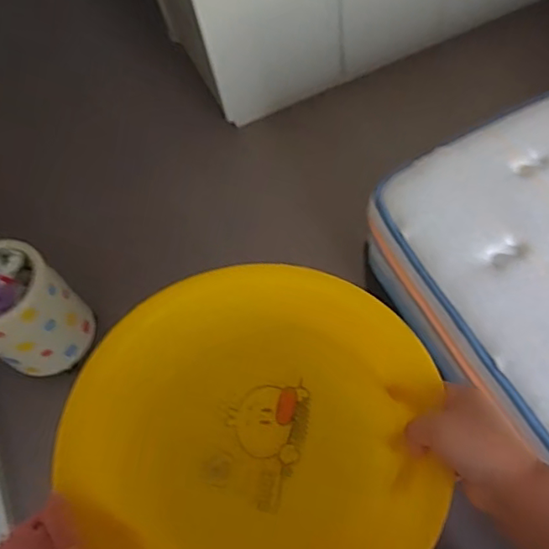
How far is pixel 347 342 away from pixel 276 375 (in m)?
0.075

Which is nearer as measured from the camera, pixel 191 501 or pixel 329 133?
pixel 191 501

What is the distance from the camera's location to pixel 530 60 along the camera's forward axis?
217.6 centimetres

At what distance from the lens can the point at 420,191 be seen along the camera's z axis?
1.017 metres

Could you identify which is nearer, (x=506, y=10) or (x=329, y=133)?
(x=506, y=10)

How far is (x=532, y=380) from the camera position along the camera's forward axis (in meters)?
0.821

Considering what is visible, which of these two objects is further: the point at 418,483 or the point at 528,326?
the point at 528,326

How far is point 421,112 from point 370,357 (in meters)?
2.222

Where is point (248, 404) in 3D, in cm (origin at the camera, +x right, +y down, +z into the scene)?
(-2.3, 11.9, 51.3)

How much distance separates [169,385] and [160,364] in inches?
0.77

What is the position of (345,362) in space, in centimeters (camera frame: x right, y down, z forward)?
(6.3, 7.8, 49.4)

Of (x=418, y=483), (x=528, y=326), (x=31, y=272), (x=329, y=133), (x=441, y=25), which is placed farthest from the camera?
(x=329, y=133)

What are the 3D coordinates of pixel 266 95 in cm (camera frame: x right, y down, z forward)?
(-2.2, -56.5, 183.9)

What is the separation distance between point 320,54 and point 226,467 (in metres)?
1.587

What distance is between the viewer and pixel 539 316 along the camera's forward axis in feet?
2.862

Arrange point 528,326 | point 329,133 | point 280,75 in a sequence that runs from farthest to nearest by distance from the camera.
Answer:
point 329,133
point 280,75
point 528,326

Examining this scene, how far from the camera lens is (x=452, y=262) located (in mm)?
943

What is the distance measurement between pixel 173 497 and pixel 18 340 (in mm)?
1003

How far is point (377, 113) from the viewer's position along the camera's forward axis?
256.3 centimetres

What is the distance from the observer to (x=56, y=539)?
36.8cm

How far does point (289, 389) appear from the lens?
1.687ft

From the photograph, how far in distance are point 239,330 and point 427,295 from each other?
1.883 ft

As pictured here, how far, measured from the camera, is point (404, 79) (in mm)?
2446
